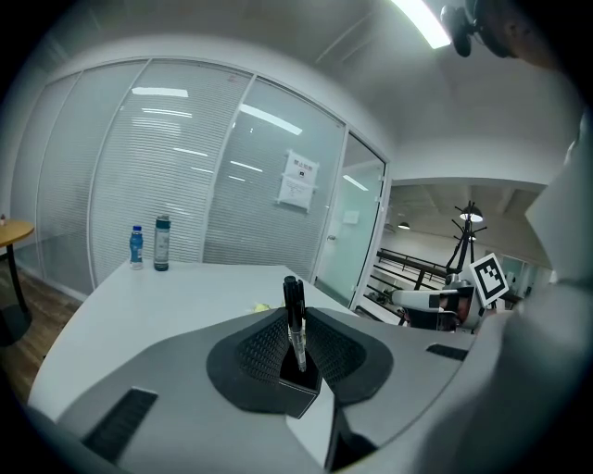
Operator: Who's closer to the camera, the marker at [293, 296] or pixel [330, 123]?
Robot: the marker at [293, 296]
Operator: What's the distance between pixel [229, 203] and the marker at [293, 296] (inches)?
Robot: 43.0 inches
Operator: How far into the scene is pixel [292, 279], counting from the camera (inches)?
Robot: 4.1 inches
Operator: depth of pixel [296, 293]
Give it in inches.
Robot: 4.1 inches
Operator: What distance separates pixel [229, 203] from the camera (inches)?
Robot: 39.8 inches
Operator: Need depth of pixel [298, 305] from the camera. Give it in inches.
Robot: 4.2 inches
